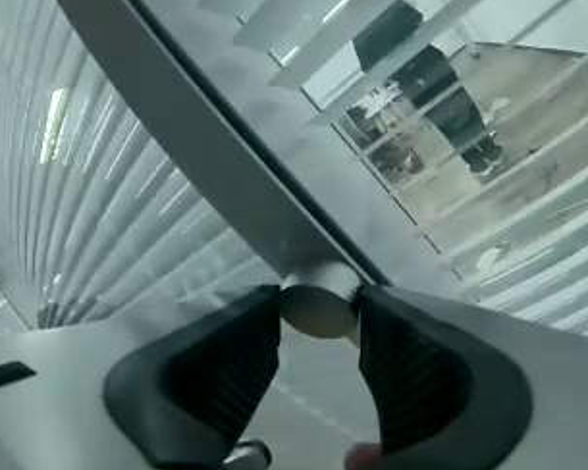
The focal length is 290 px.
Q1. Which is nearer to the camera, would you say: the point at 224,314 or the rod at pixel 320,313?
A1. Should be the point at 224,314.

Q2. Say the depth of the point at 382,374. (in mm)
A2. Roughly 100 mm.

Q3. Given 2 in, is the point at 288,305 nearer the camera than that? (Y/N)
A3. N.

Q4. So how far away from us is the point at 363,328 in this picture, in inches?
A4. 4.3 in.

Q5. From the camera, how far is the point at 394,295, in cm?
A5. Depth: 9.8 cm.

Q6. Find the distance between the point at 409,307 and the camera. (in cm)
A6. The point at 409,307 sits about 8.8 cm away.

